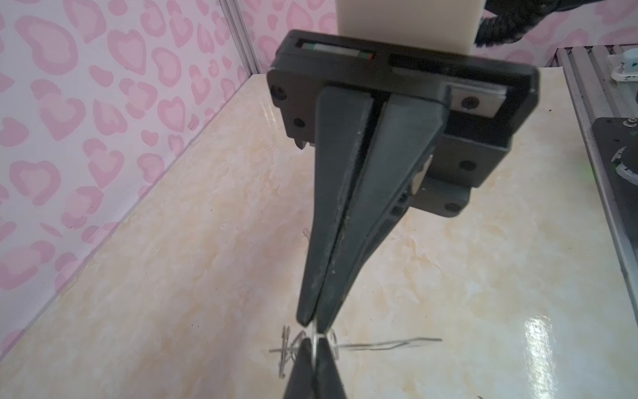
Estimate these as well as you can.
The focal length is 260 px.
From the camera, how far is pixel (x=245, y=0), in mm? ~667 millimetres
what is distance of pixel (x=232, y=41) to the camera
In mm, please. ~715 millimetres
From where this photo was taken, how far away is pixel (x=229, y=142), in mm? ~566 millimetres
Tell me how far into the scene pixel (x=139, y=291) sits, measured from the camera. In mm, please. ~377 millimetres
